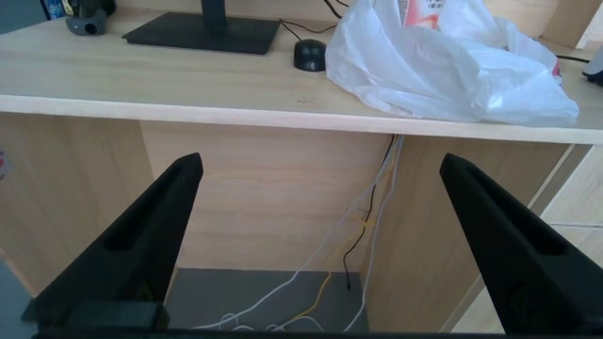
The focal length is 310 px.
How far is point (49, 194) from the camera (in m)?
0.547
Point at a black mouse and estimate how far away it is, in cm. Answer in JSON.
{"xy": [309, 55], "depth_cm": 42.9}
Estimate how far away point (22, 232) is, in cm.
49.9
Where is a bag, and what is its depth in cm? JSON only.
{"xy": [443, 66], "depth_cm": 27.4}
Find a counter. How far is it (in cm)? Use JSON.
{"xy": [236, 85], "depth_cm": 37.8}
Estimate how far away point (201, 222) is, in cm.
105.5
